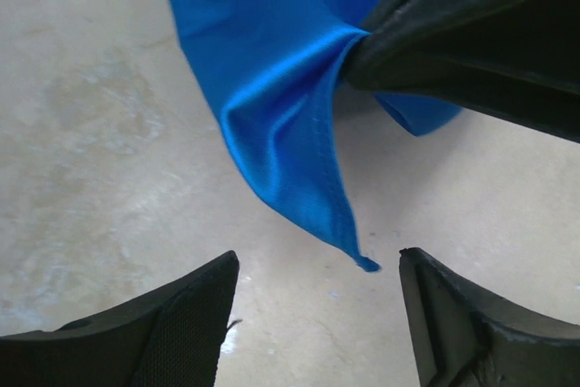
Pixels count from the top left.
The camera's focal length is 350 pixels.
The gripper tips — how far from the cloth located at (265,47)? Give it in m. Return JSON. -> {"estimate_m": 0.085}
